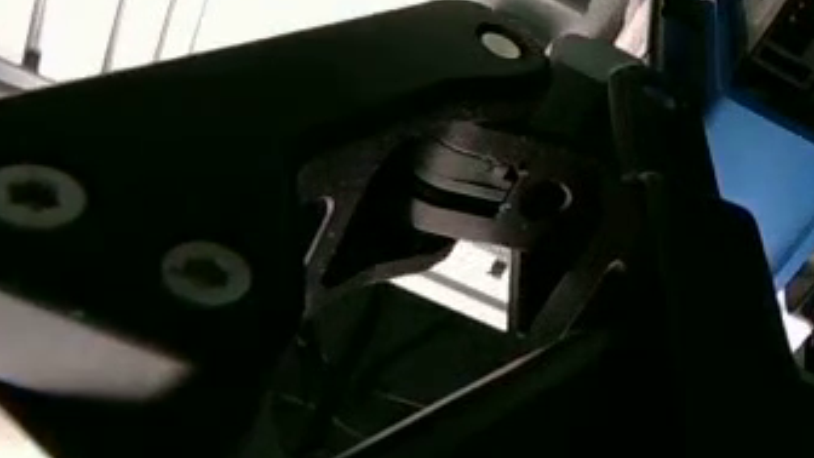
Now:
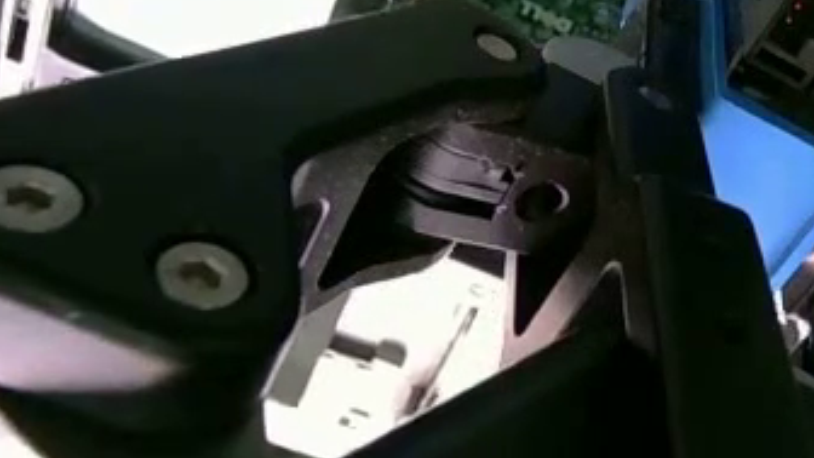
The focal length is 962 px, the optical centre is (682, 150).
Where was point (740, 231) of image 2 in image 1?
on the gripper
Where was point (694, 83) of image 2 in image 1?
moved
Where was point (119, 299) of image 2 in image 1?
on the gripper
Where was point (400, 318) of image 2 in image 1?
hidden
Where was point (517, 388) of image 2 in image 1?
on the gripper
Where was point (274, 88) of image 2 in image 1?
on the gripper
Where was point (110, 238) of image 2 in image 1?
on the gripper
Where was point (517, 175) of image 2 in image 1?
moved
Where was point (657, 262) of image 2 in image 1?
on the gripper
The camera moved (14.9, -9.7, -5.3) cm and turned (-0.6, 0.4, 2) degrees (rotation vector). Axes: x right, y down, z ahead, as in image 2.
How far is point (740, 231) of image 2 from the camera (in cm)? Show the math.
Same point in image 1: it moves with the camera, so can't triangulate
Estimated depth ≈ 9.6 cm
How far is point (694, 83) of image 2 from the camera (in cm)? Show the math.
Same point in image 1: it moved, so can't triangulate
Estimated depth ≈ 13.2 cm
